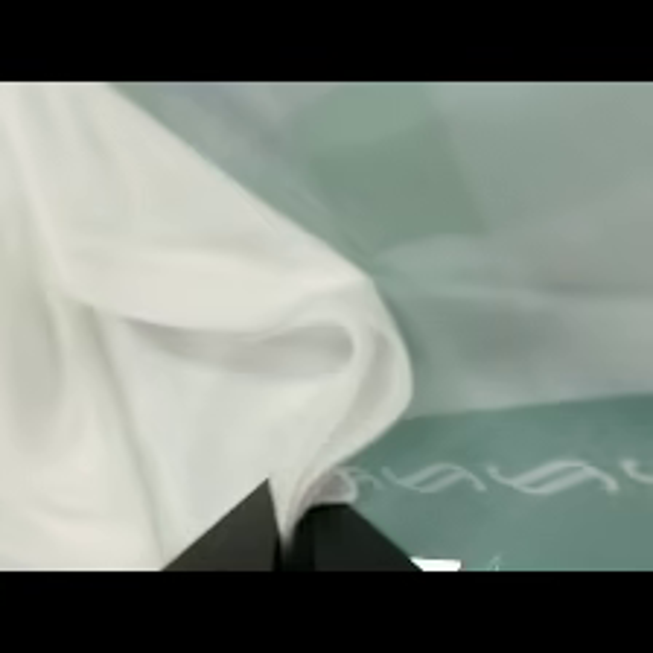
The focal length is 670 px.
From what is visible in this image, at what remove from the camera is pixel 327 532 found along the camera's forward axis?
15.1cm

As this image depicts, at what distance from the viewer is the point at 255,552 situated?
139mm

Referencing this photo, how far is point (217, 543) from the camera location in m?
0.142
